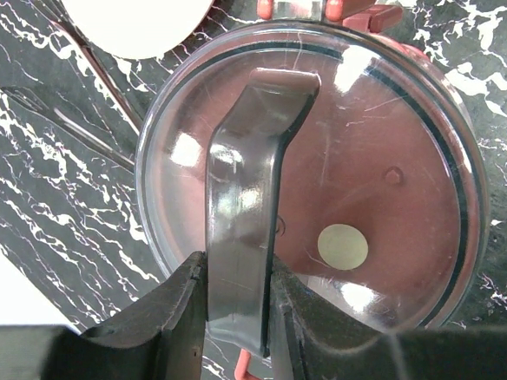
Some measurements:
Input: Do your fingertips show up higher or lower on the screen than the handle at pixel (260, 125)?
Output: The fingertips are lower in the picture.
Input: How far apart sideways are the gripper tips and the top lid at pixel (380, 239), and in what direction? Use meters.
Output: The horizontal offset in the image from the tool tip to the top lid at pixel (380, 239) is 0.055 meters right.
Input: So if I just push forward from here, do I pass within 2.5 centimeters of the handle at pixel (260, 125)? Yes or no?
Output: No.
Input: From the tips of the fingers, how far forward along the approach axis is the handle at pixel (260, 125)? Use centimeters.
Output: Along the gripper's pointing direction, the handle at pixel (260, 125) lies ahead of the fingertips by 0.8 centimeters.
